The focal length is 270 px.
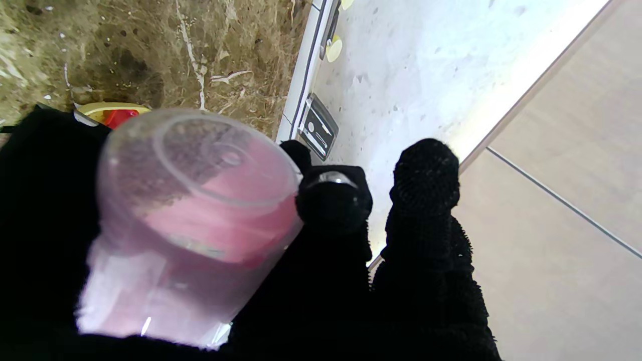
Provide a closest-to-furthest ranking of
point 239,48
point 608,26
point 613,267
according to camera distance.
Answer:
point 608,26
point 613,267
point 239,48

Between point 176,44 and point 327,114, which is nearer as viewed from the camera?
point 176,44

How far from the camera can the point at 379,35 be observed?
1.262 ft

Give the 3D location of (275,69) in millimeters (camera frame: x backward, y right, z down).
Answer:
(-516, -93, -217)

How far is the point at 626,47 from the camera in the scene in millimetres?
234

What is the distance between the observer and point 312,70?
520 mm

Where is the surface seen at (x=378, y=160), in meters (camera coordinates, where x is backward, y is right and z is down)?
(-0.468, 0.092, -0.042)

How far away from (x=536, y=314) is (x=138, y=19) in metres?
0.616

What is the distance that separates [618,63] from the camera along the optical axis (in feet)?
0.792

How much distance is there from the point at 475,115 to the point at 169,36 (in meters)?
0.385

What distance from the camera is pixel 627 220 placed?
277 mm

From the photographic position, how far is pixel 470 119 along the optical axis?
1.120ft

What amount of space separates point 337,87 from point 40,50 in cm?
37.2

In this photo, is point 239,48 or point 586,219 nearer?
point 586,219

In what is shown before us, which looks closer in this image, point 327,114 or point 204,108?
point 204,108

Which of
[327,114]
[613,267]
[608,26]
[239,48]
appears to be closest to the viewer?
[608,26]

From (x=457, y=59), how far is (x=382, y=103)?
0.121 m

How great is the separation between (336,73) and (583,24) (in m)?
0.317

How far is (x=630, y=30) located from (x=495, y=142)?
14.6cm

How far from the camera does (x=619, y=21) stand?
0.230 metres

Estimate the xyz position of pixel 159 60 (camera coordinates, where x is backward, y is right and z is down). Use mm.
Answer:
(-340, -207, -155)

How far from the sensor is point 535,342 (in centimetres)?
38.8

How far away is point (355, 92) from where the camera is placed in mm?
452
